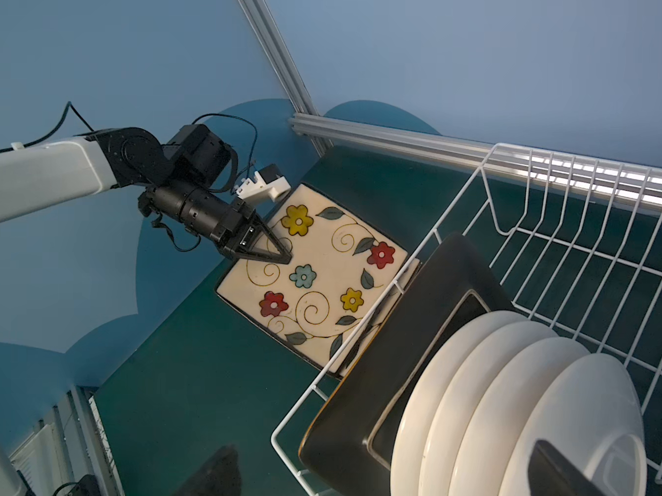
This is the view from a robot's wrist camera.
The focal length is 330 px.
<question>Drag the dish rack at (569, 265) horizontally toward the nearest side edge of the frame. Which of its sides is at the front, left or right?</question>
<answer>right</answer>
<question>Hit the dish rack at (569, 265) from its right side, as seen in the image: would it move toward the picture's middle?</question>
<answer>yes</answer>
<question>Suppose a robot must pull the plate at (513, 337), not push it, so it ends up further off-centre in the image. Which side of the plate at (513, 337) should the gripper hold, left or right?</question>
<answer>right</answer>
